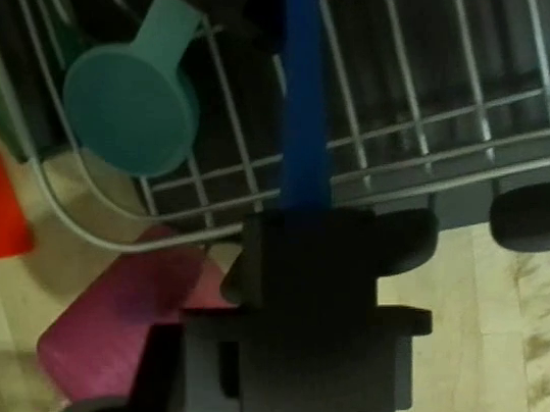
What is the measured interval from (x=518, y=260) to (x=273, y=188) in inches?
5.79

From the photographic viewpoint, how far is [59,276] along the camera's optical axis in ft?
1.680

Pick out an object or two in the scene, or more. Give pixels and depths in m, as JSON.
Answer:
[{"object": "translucent magenta plastic cup", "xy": [113, 329], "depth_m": 0.339}, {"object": "teal round measuring cup", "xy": [133, 109], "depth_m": 0.376}, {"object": "dark grey block", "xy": [322, 351], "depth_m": 0.280}]

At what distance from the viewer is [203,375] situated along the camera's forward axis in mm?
288

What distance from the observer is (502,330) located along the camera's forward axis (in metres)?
0.446

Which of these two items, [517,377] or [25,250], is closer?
[517,377]

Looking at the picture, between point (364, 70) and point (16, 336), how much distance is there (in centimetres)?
31.9

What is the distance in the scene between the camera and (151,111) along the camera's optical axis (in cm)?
37.5

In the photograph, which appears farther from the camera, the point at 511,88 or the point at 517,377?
the point at 517,377

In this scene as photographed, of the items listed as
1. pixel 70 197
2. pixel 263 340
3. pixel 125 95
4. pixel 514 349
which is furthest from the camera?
pixel 70 197

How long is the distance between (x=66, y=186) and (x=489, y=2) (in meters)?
0.281

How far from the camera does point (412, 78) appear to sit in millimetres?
388

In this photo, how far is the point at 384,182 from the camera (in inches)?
15.43

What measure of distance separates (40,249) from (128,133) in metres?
0.166

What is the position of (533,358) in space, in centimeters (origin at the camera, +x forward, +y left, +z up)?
(44.6, -15.3, -9.1)

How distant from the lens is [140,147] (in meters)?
0.388

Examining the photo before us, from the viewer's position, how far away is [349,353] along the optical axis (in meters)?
0.282

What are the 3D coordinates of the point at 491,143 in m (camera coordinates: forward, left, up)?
(0.352, -0.099, 0.028)
